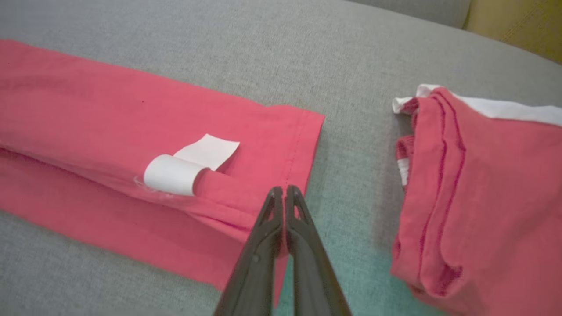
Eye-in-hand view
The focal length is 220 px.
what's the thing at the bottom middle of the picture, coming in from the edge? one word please gripper
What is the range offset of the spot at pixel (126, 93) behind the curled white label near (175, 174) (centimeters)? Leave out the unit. 5.5
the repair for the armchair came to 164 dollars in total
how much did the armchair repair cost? 164 dollars
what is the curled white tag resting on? it's resting on the reddish-pink cloth on the left.
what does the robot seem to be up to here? it seems to be handling or folding reddish-pink cloth on a grey surface.
